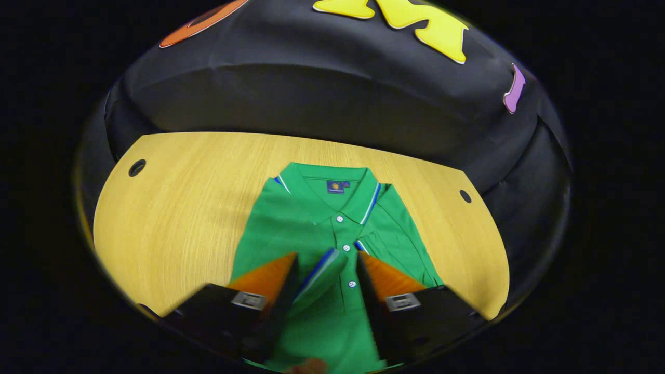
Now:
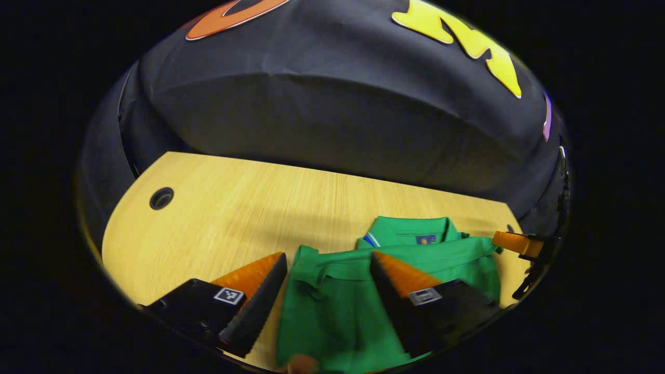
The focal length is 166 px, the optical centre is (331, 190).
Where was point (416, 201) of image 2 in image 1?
[337, 154]
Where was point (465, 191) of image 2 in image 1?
[405, 150]
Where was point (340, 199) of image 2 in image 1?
[264, 153]
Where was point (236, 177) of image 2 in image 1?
[194, 146]
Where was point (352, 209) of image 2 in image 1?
[273, 159]
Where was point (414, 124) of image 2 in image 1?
[328, 88]
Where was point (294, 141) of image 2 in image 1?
[235, 114]
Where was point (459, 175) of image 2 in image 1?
[390, 134]
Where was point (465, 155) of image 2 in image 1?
[392, 113]
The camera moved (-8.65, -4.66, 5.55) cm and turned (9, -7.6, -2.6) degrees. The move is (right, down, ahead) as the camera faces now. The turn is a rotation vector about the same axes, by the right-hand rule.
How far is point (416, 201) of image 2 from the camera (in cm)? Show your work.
Match in image 1: (337, 154)
Lens distortion: too large to triangulate
Depth by eye ≈ 24.7 cm
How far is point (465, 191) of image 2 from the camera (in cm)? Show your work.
Match in image 1: (405, 150)
Lens distortion: too large to triangulate
Depth by eye ≈ 30.2 cm
